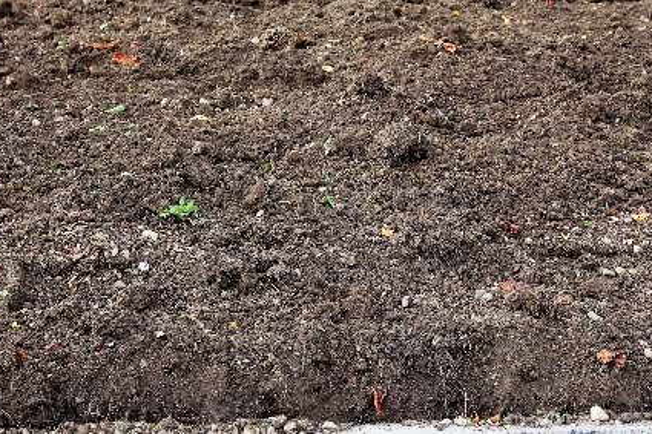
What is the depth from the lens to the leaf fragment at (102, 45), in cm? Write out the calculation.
Opposite edges: (88, 46), (119, 42)
True span parallel to the image plane ≈ 15.2 cm
Span in the image = √((119 - 88)² + (46 - 42)²) = 31 px
Focal length ≈ 830 px
Distance from the camera = focal length × true span / span in the image = 830 × 15.2 / 31 = 407.0 cm
